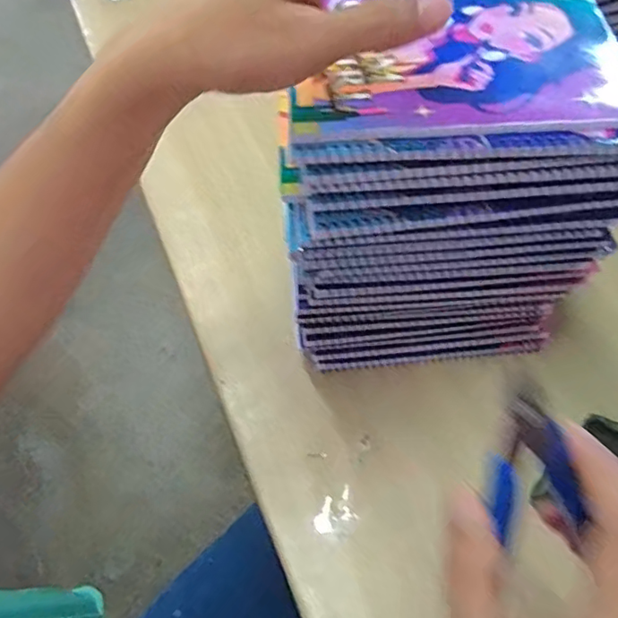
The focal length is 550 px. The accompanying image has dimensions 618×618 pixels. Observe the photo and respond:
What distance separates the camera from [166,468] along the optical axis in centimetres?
134.3

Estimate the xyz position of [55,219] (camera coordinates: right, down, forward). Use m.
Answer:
(-0.111, -0.039, 0.239)

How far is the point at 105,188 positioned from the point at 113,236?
148.9cm

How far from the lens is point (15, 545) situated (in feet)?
4.097

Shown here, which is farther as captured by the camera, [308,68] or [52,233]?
[52,233]

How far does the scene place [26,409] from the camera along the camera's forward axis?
4.725 feet

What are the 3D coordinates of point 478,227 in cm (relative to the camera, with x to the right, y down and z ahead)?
(10.1, -4.9, 32.2)

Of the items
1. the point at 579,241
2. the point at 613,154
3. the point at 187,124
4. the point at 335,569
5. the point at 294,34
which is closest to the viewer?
the point at 294,34

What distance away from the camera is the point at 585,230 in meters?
0.334

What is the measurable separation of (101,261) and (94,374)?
0.352m

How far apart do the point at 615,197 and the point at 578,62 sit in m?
0.081

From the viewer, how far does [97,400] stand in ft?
4.834

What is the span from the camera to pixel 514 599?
187 millimetres

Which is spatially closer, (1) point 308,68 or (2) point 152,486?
(1) point 308,68

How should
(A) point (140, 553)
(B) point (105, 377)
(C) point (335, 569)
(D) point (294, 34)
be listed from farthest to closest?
(B) point (105, 377) > (A) point (140, 553) > (C) point (335, 569) > (D) point (294, 34)

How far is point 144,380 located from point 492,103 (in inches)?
53.81

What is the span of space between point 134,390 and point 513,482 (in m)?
1.411

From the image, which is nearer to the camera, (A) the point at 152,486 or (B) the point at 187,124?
(B) the point at 187,124

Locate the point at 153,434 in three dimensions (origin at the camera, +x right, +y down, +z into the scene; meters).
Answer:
(-0.397, 0.320, 1.414)

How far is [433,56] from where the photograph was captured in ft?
1.038

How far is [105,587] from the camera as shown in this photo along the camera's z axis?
1282 mm

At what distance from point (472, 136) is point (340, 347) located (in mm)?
212

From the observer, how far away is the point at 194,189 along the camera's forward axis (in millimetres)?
571
